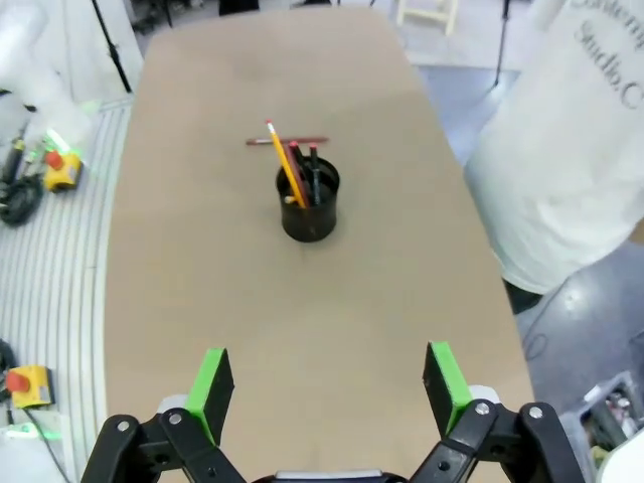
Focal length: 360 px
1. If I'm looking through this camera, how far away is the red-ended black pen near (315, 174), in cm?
47.8 cm.
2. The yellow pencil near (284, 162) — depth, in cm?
44.4 cm.
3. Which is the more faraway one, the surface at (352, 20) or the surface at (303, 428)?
The surface at (352, 20).
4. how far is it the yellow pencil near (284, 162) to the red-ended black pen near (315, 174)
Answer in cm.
5.2 cm.
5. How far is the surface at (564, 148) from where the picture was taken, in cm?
42.9 cm.
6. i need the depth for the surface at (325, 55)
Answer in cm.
72.2 cm.
